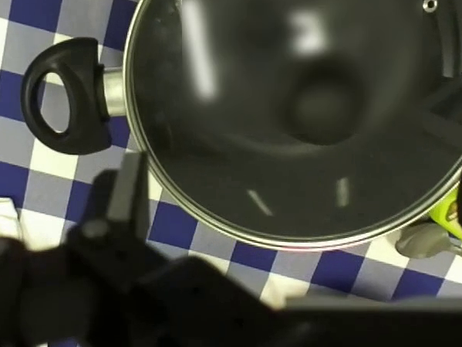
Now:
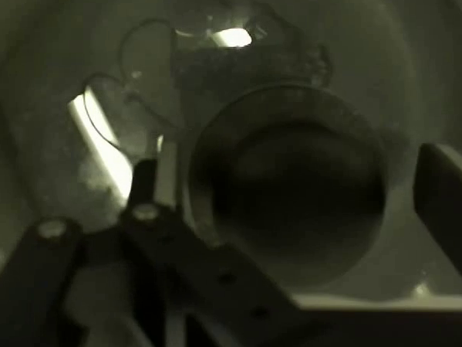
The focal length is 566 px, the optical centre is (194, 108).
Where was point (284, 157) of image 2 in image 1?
[327, 86]
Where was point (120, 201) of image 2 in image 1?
[197, 76]
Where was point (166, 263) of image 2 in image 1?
on the gripper
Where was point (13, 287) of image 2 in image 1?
on the gripper
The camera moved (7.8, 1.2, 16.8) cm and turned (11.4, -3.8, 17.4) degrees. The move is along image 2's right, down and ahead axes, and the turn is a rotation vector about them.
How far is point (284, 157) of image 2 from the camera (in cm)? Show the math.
Match in image 1: (327, 86)
Lens distortion: small
Without the rotation = (327, 86) rotated by (-11.4, 3.8, -17.4) degrees = (372, 153)
Disparity in x = 372 - 284 = 88 px
Pixels from centre = 372 - 194 = 178 px
Depth = (focal length * move right - pixels from centre * move ahead) / disparity = (566 * 7.8 - 178 * 16.8) / 88 = (4414.8 - 2990.4) / 88 = 1424.4 / 88 = 16.2 cm
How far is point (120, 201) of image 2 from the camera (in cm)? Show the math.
Match in image 1: (197, 76)
Lens distortion: small
Without the rotation = (197, 76) rotated by (-11.4, 3.8, -17.4) degrees = (242, 182)
Disparity in x = 242 - 120 = 122 px
Pixels from centre = 242 - 194 = 48 px
Depth = (focal length * move right - pixels from centre * move ahead) / disparity = (566 * 7.8 - 48 * 16.8) / 122 = (4414.8 - 806.4) / 122 = 3608.4 / 122 = 29.6 cm
